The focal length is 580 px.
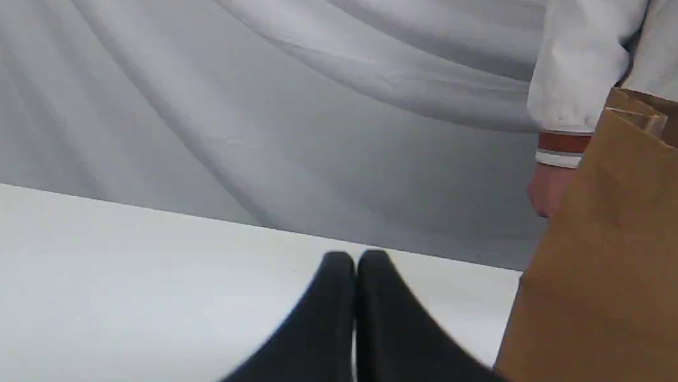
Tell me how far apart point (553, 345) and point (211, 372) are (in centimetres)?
26.0

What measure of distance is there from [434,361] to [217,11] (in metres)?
1.086

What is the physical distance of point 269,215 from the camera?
50.16 inches

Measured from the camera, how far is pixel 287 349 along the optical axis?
3.11 inches

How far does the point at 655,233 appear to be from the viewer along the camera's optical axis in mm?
324

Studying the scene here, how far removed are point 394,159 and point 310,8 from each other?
35.8cm

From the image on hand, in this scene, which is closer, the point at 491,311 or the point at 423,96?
the point at 491,311

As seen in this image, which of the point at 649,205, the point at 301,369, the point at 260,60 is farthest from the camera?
the point at 260,60

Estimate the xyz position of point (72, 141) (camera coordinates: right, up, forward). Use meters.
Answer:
(-0.534, 0.101, 1.178)

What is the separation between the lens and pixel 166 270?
60.2cm

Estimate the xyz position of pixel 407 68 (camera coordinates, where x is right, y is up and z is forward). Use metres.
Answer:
(0.136, 0.243, 1.132)

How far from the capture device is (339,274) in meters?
0.103

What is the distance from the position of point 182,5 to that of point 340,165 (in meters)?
0.443

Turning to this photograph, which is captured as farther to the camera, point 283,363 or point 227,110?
point 227,110

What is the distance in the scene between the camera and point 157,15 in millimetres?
1074

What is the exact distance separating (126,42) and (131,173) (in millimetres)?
275

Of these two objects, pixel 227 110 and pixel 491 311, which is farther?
pixel 227 110

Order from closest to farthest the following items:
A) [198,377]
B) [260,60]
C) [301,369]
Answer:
1. [301,369]
2. [198,377]
3. [260,60]

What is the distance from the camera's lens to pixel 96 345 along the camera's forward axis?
1.572ft

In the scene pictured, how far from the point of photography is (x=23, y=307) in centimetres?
50.7

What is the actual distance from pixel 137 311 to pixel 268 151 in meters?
0.704

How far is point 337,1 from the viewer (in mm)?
1072

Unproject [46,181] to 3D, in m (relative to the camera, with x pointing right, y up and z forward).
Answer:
(-0.600, 0.020, 1.211)
